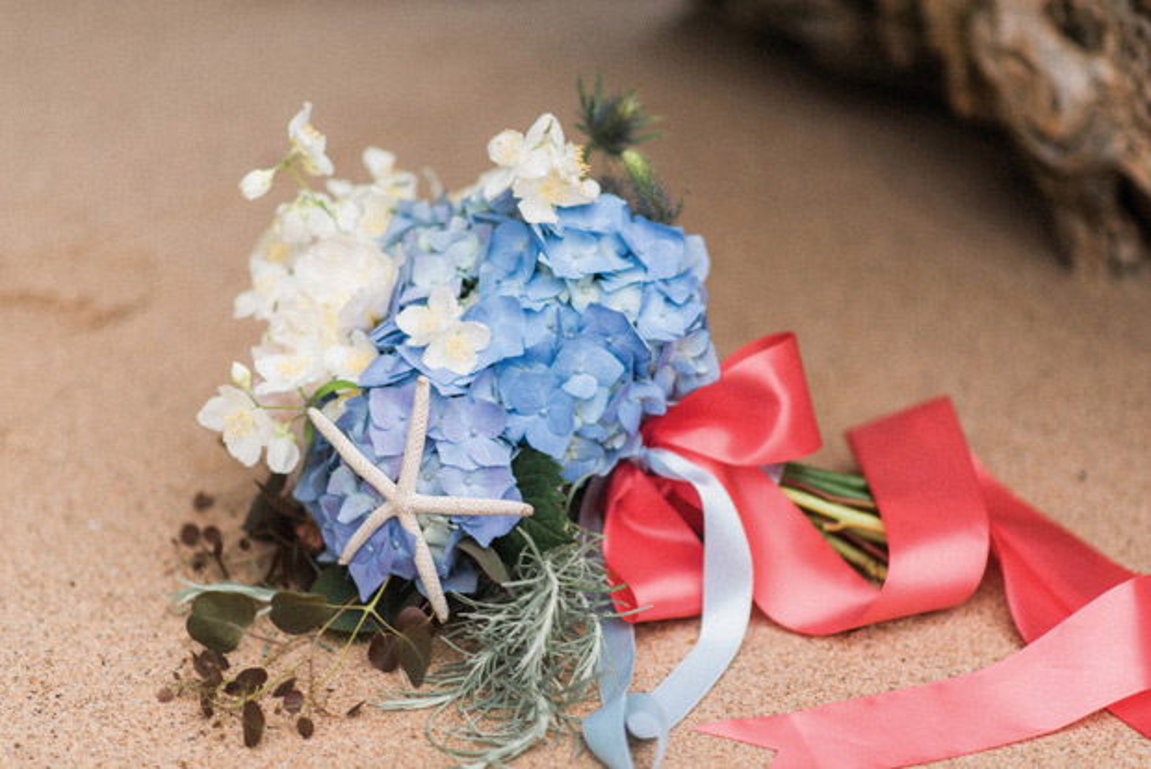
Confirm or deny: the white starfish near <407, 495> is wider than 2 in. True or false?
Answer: true
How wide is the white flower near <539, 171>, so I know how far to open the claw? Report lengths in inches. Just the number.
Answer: 2.0
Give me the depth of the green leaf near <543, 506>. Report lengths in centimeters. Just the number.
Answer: 66.4
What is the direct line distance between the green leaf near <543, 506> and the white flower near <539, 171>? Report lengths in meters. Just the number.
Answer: 0.139
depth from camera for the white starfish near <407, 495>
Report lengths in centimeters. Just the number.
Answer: 65.0
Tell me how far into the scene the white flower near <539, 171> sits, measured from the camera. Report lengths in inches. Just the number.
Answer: 26.6
